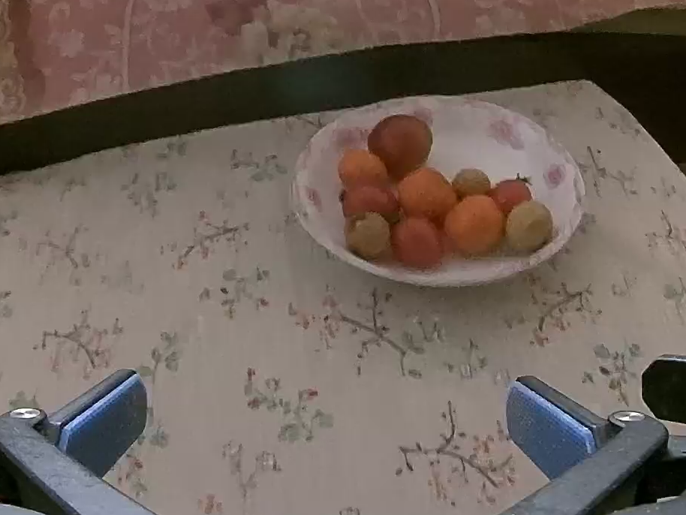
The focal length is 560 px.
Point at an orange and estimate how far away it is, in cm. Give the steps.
Pixel: (475, 223)
Endpoints: (449, 238), (501, 212)
Size in pixels = sqrt((501 - 449)^2 + (238 - 212)^2) = 58 px
True size: about 3.4 cm
Distance = focal length * true size / size in pixels = 560 * 3.4 / 58 = 32.8 cm
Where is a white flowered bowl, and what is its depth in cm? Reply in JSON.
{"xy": [483, 135], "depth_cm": 39.2}
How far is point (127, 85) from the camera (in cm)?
41.2
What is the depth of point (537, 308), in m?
0.30
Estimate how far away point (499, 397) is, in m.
0.27
